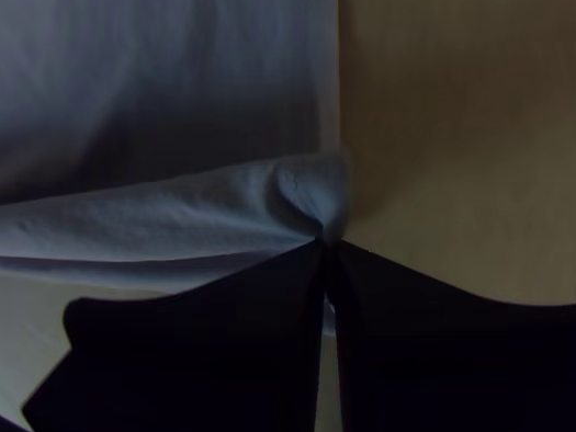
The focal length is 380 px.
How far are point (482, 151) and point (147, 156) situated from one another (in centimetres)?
15.2

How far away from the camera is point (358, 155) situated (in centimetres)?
15.7

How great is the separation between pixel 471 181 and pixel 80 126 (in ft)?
0.618

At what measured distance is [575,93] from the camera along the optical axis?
135 mm

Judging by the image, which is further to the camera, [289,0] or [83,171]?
[83,171]

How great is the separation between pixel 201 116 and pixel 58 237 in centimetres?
9.1

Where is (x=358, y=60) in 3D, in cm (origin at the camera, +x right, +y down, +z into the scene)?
(2.8, -6.3, 14.2)

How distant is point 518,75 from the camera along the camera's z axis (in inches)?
5.35

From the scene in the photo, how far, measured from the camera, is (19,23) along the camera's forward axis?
0.147 m

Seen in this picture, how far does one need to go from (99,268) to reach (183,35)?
11.6cm

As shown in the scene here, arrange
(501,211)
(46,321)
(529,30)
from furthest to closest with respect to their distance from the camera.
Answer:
(46,321) → (501,211) → (529,30)

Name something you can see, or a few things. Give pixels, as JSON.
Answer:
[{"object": "shirt", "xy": [135, 219]}]

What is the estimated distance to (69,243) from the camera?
0.157 meters

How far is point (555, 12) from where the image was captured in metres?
0.122

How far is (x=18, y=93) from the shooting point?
16.1 cm

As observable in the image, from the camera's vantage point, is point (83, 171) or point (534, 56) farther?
point (83, 171)

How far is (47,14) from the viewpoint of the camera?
0.144 m

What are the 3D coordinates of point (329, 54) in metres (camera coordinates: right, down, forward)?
(0.016, -0.065, 0.142)
